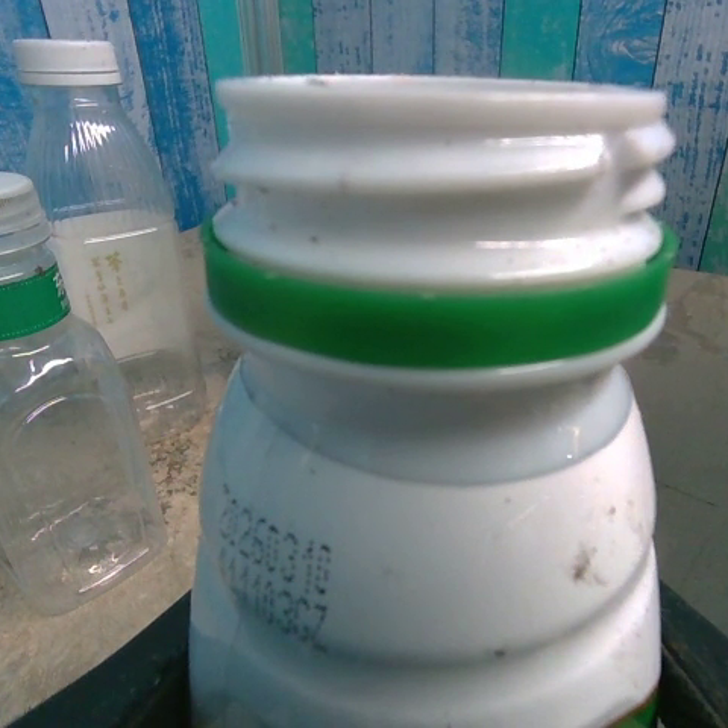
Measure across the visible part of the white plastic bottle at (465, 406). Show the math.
Physical size ≈ 4.8 cm
Endpoints: (225, 398), (637, 413)
Size in the image = √((637 − 225)² + (413 − 398)²) = 412 px
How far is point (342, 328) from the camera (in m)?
0.055
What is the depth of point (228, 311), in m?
0.061
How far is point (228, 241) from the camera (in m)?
0.061
